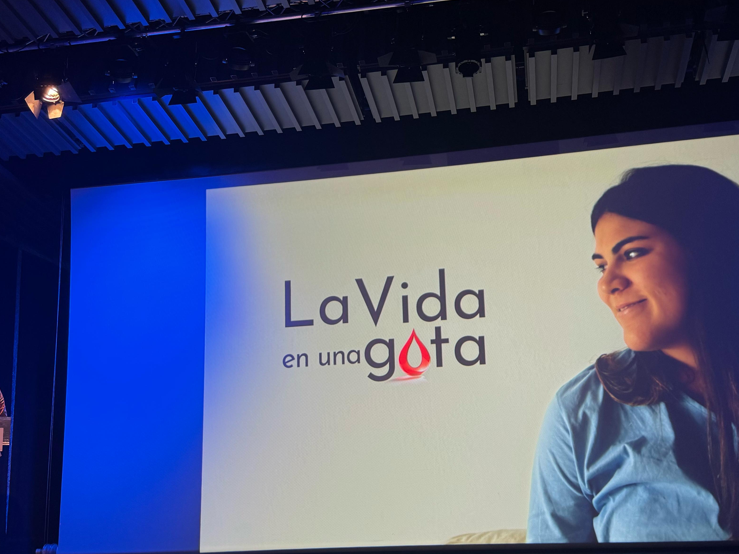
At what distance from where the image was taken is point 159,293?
6.22 metres

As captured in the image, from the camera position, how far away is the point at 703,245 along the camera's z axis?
213 inches

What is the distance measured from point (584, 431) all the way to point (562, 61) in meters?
2.39

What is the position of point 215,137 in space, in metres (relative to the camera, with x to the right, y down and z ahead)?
(-1.19, -1.08, 6.56)

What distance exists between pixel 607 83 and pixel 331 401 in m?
2.88

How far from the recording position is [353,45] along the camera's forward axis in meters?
5.08

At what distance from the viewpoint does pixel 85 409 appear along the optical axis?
6138 mm

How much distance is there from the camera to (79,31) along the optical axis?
513cm

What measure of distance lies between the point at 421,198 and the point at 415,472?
1.90 m

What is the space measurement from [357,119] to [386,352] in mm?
1780

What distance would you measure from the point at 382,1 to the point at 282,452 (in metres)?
2.96

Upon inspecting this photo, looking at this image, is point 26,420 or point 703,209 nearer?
point 703,209

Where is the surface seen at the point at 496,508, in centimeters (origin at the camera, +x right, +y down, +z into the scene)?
(82, 149, 526)

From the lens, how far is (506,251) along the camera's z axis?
18.6 ft

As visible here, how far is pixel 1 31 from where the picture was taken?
5.10 metres

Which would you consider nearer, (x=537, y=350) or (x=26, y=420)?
(x=537, y=350)

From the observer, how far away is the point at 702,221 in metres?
5.46

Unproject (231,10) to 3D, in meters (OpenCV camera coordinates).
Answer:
(-0.80, -1.54, 4.95)

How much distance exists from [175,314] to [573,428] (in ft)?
9.64

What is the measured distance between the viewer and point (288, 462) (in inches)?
222

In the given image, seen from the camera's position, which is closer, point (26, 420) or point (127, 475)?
point (127, 475)
